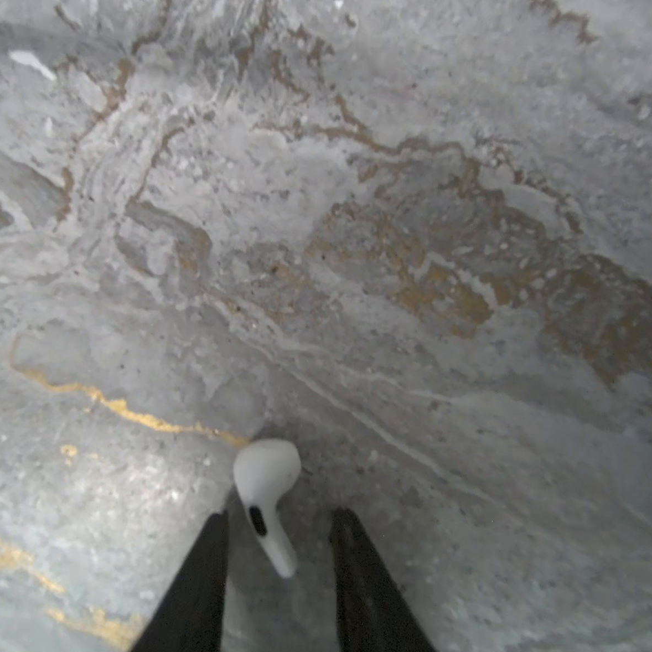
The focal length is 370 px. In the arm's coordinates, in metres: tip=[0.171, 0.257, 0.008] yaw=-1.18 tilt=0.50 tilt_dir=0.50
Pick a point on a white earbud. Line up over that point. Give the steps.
White earbud: at (265, 472)
Where the gripper would land: (276, 534)
Offset right in the picture ≈ -0.002 m
Offset up in the picture ≈ 0.015 m
Picture right, in the arm's axes = (cos(yaw), sin(yaw)) = (cos(-1.18), sin(-1.18)) = (0.381, -0.925)
Picture up, in the arm's axes = (-sin(yaw), cos(yaw)) = (0.925, 0.381)
Move = offset right × picture right + offset up × picture up = -0.002 × (0.381, -0.925) + 0.015 × (0.925, 0.381) = (0.013, 0.008) m
Target = tip + move = (0.171, 0.257) + (0.013, 0.008) = (0.184, 0.265) m
Length of the move = √(0.013² + 0.008²) = 0.015 m
Lined up to begin with (within 0.02 m)? 0.015 < 0.02, so yes
